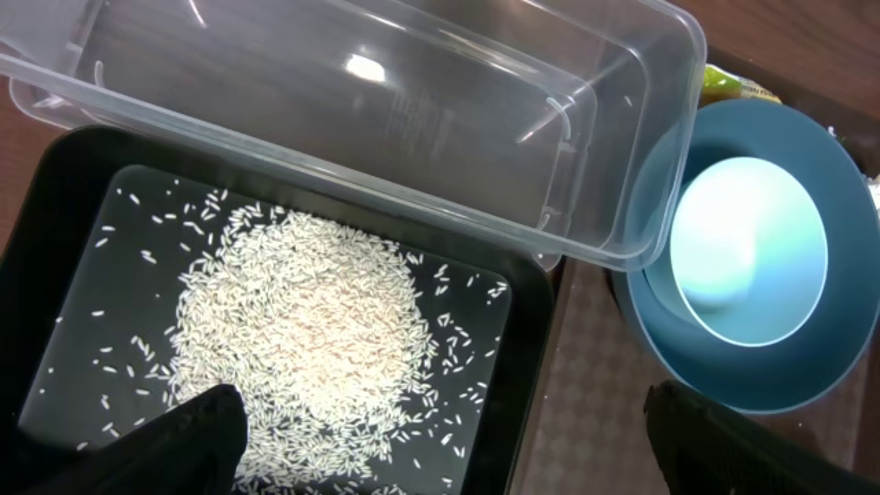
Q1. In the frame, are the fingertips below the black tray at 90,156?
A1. Yes.

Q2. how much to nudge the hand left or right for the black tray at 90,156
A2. That's 0.19 meters to the left.

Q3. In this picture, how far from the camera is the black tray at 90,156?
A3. Approximately 0.23 meters.

